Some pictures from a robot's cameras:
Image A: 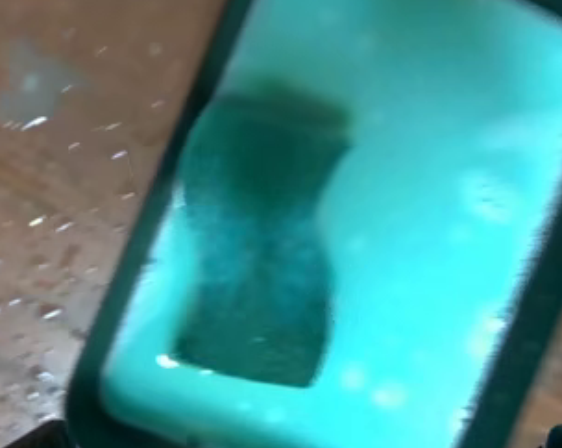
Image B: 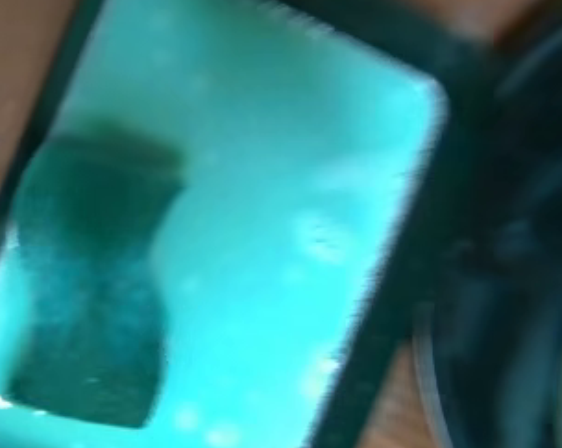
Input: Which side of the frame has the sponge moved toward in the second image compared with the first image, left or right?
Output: Left.
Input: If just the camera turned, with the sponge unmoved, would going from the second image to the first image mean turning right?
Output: No.
